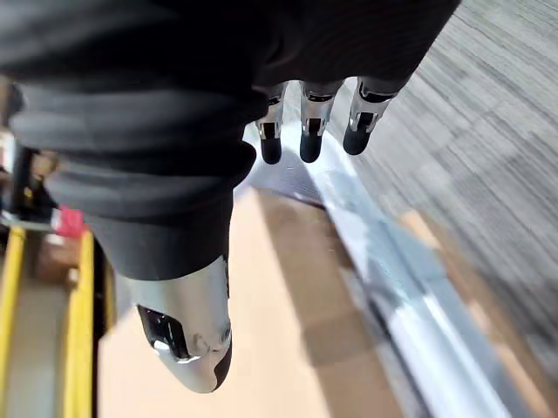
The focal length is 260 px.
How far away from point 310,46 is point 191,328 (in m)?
0.08

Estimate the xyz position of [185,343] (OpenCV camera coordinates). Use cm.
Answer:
(-2.5, 3.6, 7.6)

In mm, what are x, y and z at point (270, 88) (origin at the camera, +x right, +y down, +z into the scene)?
(-1, -51, 104)

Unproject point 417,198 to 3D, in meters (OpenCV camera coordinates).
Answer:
(0.366, -0.050, 0.671)

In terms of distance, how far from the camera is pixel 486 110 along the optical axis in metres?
0.60

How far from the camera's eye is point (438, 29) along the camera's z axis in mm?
70

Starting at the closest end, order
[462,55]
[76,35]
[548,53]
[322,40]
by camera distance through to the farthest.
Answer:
[76,35]
[322,40]
[548,53]
[462,55]

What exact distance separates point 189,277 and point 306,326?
107 millimetres

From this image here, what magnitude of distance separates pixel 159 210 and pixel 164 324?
3.6cm

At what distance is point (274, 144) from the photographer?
16.9cm

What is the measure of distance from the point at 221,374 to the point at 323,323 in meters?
0.08

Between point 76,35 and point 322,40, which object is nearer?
point 76,35

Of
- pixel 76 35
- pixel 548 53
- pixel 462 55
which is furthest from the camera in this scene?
pixel 462 55

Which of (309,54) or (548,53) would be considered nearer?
(309,54)

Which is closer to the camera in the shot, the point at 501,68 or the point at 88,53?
the point at 88,53

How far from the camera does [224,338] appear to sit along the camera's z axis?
3.43 inches

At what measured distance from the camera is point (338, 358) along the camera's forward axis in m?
0.15

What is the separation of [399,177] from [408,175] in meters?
0.02

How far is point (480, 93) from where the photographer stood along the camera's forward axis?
615mm

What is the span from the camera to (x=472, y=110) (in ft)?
2.03

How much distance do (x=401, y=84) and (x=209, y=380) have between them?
0.414ft

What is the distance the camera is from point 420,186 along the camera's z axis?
670 mm

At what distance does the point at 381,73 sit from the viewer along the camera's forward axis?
83 mm
